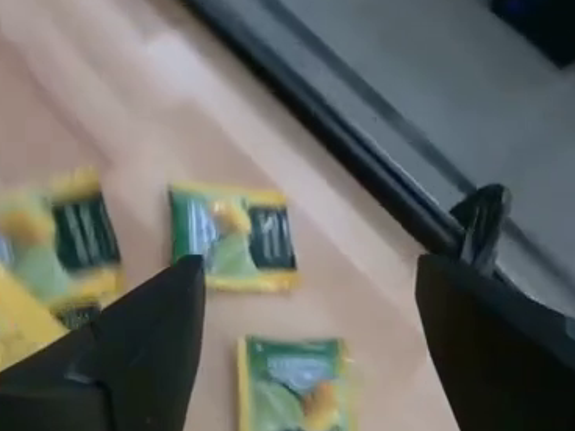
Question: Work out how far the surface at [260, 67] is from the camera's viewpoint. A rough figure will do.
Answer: ~36 cm

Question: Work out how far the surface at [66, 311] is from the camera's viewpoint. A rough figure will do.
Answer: ~24 cm

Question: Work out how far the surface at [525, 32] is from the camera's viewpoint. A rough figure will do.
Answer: ~236 cm

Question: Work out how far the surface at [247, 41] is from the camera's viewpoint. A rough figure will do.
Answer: ~36 cm

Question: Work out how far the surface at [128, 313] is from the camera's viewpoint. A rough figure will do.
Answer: ~7 cm

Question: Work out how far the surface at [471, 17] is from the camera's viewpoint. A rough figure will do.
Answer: ~229 cm

